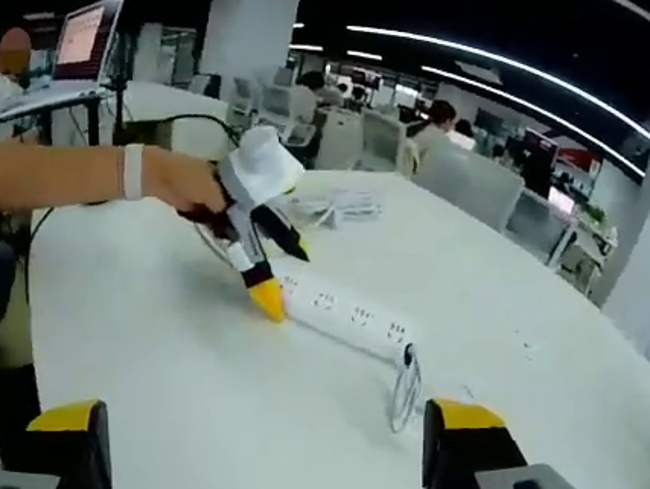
Can you see whether point <248, 32> or point <279, 95> is farther from the camera?
Answer: Point <248, 32>, by depth.
How far from the camera would you say point <194, 425> is?
Answer: Around 0.211 m.
What's the distance to point <393, 476> from the camera position?
Answer: About 0.217 m from the camera.
Need depth of point <110, 310> from the camera.
Answer: 0.282 m, roughly.
Looking at this photo, what's the depth of point <372, 84>?
Answer: That's 4.762 m.
How long would a straight line from point <248, 32> to point <194, 425> be?
Answer: roughly 5.155 m
